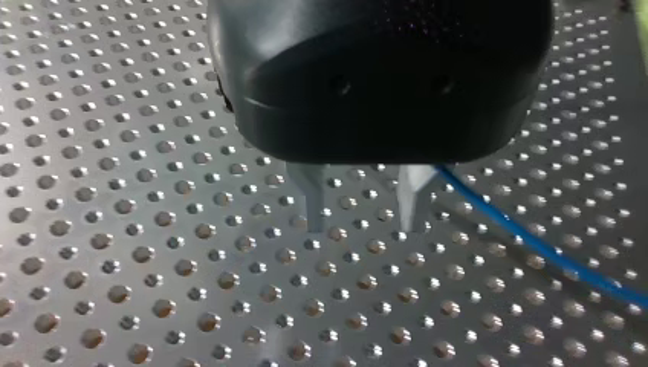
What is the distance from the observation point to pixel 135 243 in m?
0.211

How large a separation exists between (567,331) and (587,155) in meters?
0.122

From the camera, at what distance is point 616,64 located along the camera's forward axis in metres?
0.342

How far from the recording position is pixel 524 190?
262mm

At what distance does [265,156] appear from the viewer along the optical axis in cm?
25.0

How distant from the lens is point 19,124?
0.786ft

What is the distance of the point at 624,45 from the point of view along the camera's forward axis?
1.175ft

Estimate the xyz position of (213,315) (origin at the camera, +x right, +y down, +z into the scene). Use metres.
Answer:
(-0.049, 0.050, 0.198)

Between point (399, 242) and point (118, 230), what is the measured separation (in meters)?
0.133

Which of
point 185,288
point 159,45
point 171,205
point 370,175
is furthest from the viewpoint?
point 159,45

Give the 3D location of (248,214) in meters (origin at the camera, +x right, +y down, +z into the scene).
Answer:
(-0.040, 0.008, 0.228)

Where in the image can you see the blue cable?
(537,250)

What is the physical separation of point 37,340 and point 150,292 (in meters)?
0.044

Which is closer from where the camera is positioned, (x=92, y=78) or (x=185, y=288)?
(x=185, y=288)

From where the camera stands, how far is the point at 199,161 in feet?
0.801

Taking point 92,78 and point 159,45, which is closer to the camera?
point 92,78

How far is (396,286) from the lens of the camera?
0.218 metres

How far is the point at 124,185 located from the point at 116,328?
2.88 inches
